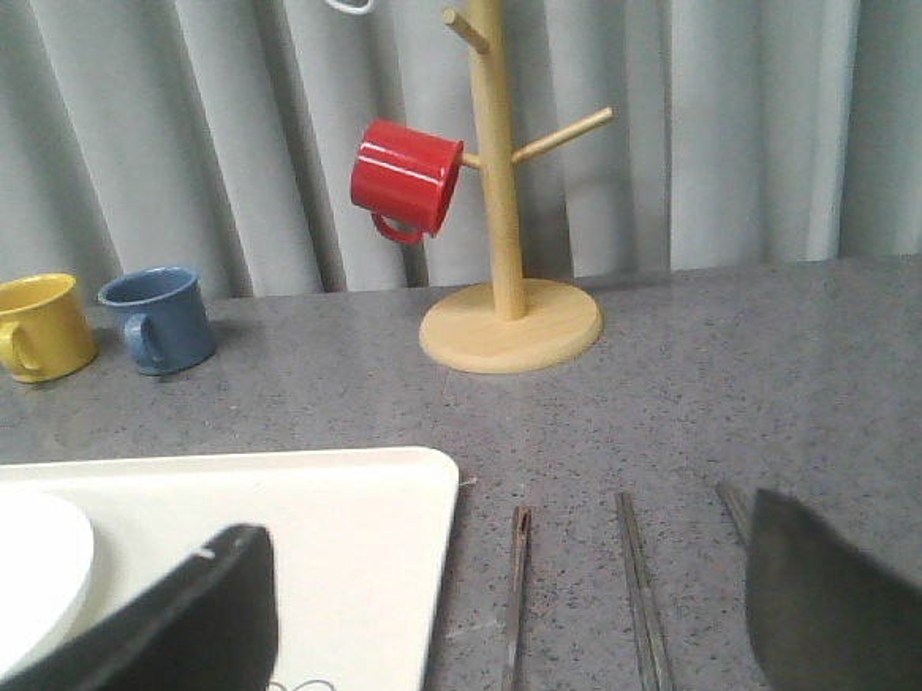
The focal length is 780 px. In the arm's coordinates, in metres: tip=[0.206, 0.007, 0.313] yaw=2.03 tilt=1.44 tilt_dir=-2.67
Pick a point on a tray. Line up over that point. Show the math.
Tray: at (359, 521)
Going straight down, the gripper lands: below the image
Offset right in the image ≈ -0.112 m
Offset up in the image ≈ 0.259 m
Image right, in the arm's axes = (cos(yaw), sin(yaw)) = (cos(2.03), sin(2.03)) = (-0.443, 0.896)
Image up, in the arm's axes = (-sin(yaw), cos(yaw)) = (-0.896, -0.443)
Move = offset right × image right + offset up × image up = -0.112 × (-0.443, 0.896) + 0.259 × (-0.896, -0.443) = (-0.182, -0.215) m
Target = tip + move = (0.206, 0.007) + (-0.182, -0.215) = (0.024, -0.208) m
Distance to move = √((-0.182)² + (-0.215)²) = 0.282 m
Lined up to begin with (within 0.02 m)? 0.282 ≥ 0.02, so no
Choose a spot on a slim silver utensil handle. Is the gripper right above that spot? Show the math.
Slim silver utensil handle: at (522, 514)
Going straight down, the gripper lands: below the image
Offset right in the image ≈ -0.020 m
Offset up in the image ≈ 0.253 m
Image right, in the arm's axes = (cos(yaw), sin(yaw)) = (cos(2.03), sin(2.03)) = (-0.443, 0.896)
Image up, in the arm's axes = (-sin(yaw), cos(yaw)) = (-0.896, -0.443)
Move = offset right × image right + offset up × image up = -0.020 × (-0.443, 0.896) + 0.253 × (-0.896, -0.443) = (-0.218, -0.130) m
Target = tip + move = (0.206, 0.007) + (-0.218, -0.130) = (-0.012, -0.123) m
Distance to move = √((-0.218)² + (-0.130)²) = 0.254 m
Lined up (within 0.02 m)? 0.254 ≥ 0.02, so no
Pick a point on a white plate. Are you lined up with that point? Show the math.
White plate: at (48, 544)
Going straight down, the gripper lands: below the image
Offset right in the image ≈ -0.284 m
Offset up in the image ≈ 0.251 m
Image right, in the arm's axes = (cos(yaw), sin(yaw)) = (cos(2.03), sin(2.03)) = (-0.443, 0.896)
Image up, in the arm's axes = (-sin(yaw), cos(yaw)) = (-0.896, -0.443)
Move = offset right × image right + offset up × image up = -0.284 × (-0.443, 0.896) + 0.251 × (-0.896, -0.443) = (-0.099, -0.366) m
Target = tip + move = (0.206, 0.007) + (-0.099, -0.366) = (0.107, -0.359) m
Distance to move = √((-0.099)² + (-0.366)²) = 0.379 m
Lined up (within 0.02 m)? 0.379 ≥ 0.02, so no
